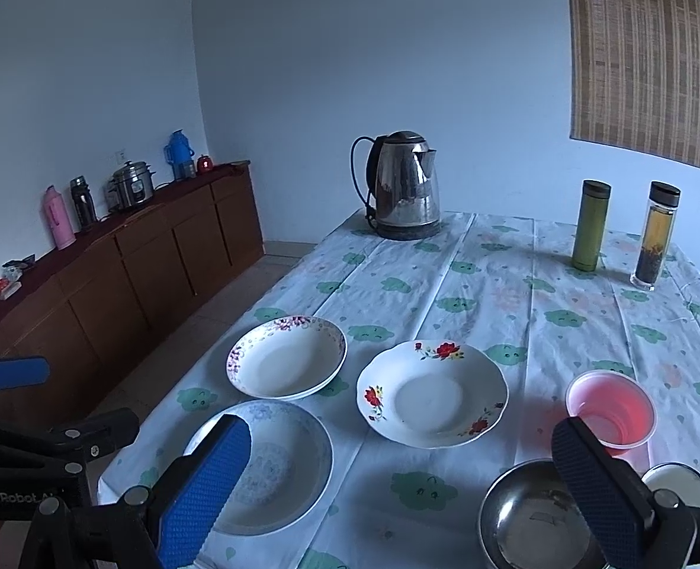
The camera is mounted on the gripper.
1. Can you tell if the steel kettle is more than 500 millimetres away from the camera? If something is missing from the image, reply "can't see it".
Yes
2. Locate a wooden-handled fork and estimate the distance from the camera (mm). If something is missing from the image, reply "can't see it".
can't see it
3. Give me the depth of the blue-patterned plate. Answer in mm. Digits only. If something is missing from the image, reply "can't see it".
357
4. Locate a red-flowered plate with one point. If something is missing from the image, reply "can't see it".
(432, 393)
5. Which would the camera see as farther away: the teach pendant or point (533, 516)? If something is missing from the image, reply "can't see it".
can't see it
